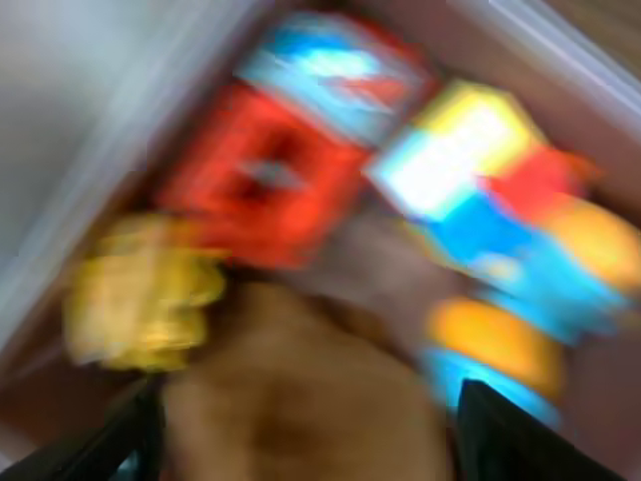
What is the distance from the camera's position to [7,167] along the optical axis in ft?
0.665

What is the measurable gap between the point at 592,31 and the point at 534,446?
21.5cm

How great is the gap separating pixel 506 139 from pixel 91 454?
0.490ft

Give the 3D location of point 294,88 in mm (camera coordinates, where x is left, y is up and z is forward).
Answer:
(9, 53, 150)

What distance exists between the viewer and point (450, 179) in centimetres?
15.6

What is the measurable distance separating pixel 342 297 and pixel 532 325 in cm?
8.4

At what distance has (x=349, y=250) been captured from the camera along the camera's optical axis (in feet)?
0.688

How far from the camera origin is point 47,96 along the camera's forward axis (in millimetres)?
201

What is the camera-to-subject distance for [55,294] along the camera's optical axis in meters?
0.148

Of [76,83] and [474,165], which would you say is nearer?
[474,165]

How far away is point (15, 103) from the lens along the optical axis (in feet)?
0.657

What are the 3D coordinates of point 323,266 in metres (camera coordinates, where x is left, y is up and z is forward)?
(-0.002, -0.013, 0.210)

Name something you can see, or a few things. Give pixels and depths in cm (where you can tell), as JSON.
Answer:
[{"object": "brown toy", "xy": [306, 388]}, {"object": "red toy", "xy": [271, 174], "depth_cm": 15.1}, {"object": "container", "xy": [618, 98]}, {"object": "blue-and-orange toy", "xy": [518, 314], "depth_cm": 16.8}, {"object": "yellow toy", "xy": [144, 294], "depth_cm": 14.5}, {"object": "multicoloured cube", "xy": [465, 147], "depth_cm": 15.4}]

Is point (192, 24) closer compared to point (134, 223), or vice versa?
point (134, 223)

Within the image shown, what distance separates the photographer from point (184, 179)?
0.147m

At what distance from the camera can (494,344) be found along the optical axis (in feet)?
0.552

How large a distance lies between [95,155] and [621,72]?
25.5cm

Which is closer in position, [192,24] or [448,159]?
[448,159]
